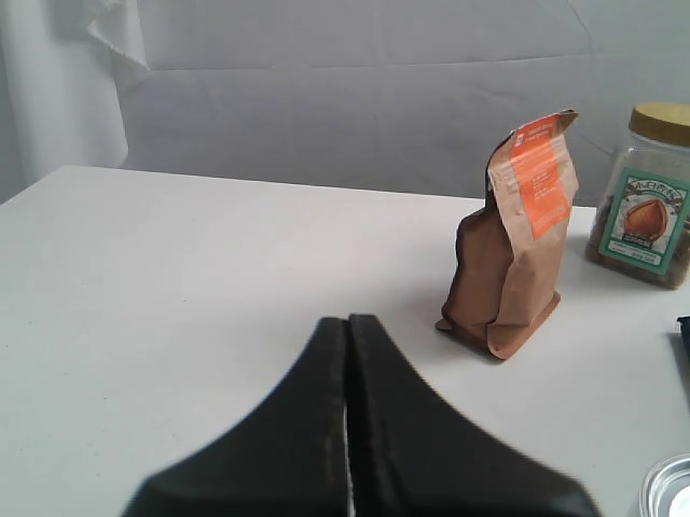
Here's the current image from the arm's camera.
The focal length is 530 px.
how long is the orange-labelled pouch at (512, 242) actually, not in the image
17.6 centimetres
